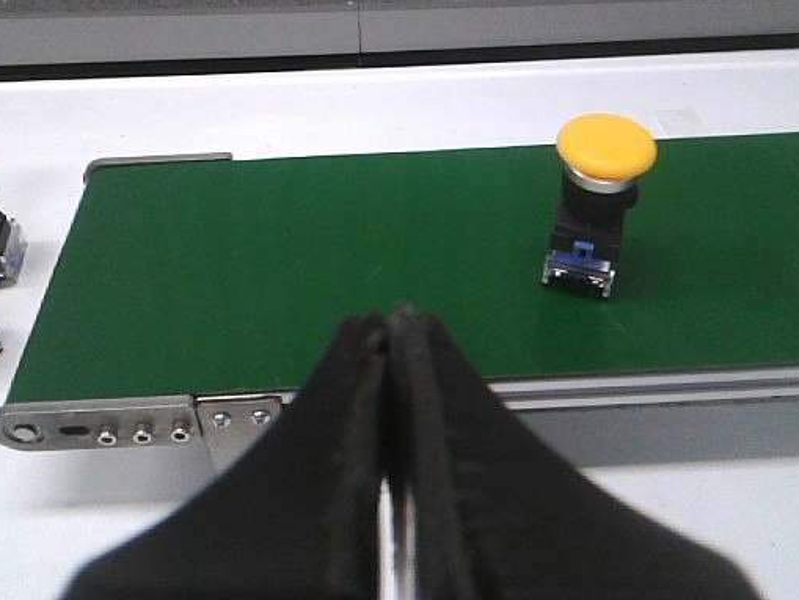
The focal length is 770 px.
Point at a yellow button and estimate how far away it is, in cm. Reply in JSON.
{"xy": [606, 145], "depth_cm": 30.7}
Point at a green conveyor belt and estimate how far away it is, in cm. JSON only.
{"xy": [209, 277], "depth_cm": 35.4}
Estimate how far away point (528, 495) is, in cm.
7.0
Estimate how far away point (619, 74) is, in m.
0.594
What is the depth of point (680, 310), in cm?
33.2
